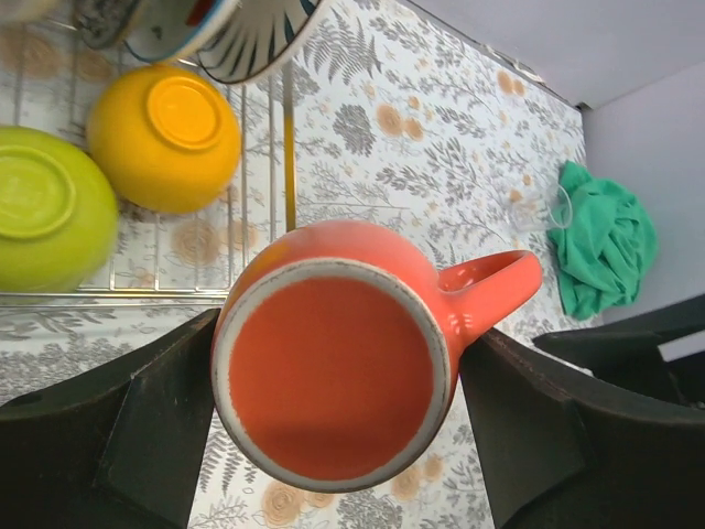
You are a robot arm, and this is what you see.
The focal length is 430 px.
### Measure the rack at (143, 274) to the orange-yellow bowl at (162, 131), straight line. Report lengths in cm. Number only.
11.8

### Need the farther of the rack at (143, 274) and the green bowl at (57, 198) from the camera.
rack

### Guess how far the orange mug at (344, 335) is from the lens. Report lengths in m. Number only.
0.103

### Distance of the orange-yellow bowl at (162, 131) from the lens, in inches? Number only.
11.0

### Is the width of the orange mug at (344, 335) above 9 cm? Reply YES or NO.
NO

